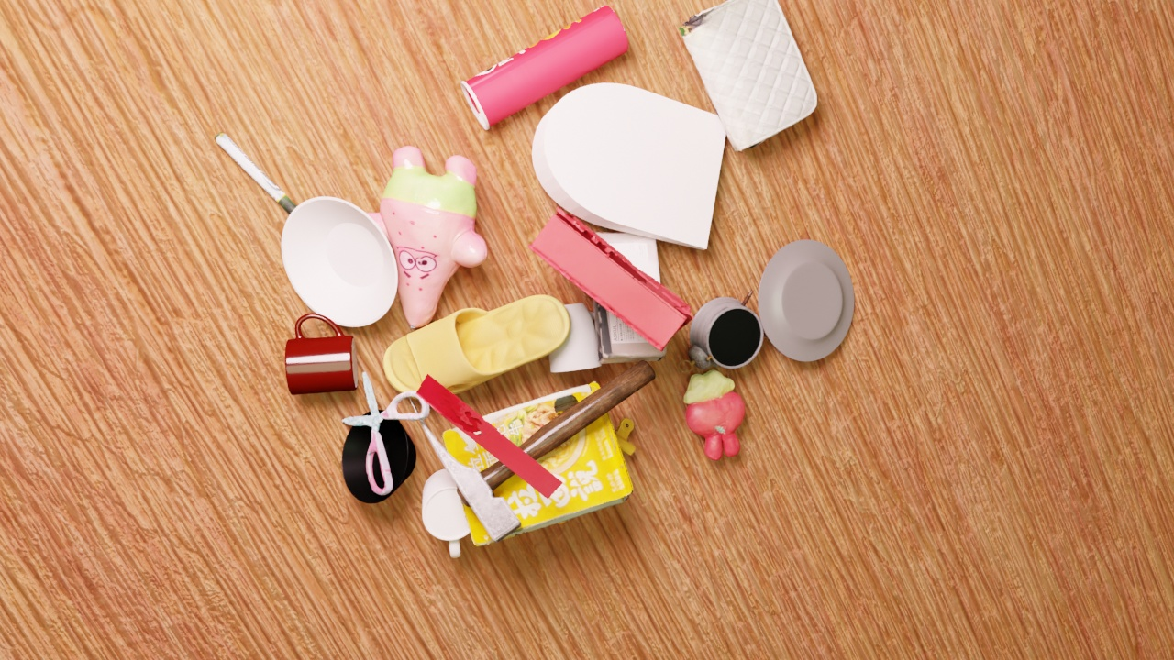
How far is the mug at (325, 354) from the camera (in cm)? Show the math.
Endpoints: (314, 312), (314, 393)
True size ≈ 10.6 cm
Size in pixels = 393 - 312 = 81 px
Focal length ≈ 840 px
Depth = focal length * true size / size in pixels = 840 * 10.6 / 81 = 109.9 cm
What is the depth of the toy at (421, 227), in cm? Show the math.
Endpoints: (402, 146), (428, 323)
True size ≈ 23.5 cm
Size in pixels = sqrt((428 - 402)^2 + (323 - 146)^2) = 179 px
Depth = focal length * true size / size in pixels = 840 * 23.5 / 179 = 110.3 cm
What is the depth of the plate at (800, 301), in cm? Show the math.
Endpoints: (805, 239), (805, 362)
True size ≈ 17.9 cm
Size in pixels = 362 - 239 = 123 px
Depth = focal length * true size / size in pixels = 840 * 17.9 / 123 = 122.2 cm
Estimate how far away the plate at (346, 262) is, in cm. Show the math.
Endpoints: (341, 199), (341, 326)
True size ≈ 16.6 cm
Size in pixels = 326 - 199 = 127 px
Depth = focal length * true size / size in pixels = 840 * 16.6 / 127 = 109.8 cm
